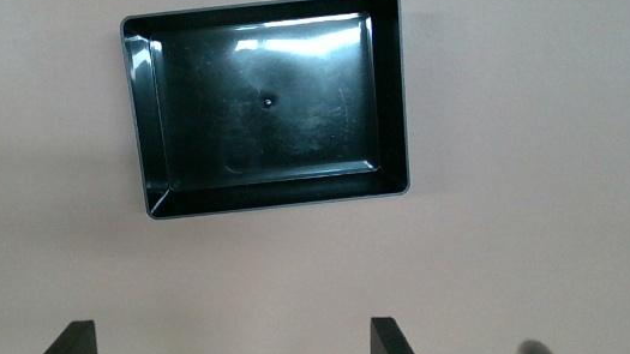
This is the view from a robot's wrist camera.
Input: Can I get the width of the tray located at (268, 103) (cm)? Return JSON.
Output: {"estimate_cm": 33.7}
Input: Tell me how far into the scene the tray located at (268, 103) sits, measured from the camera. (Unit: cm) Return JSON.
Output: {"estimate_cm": 64.5}
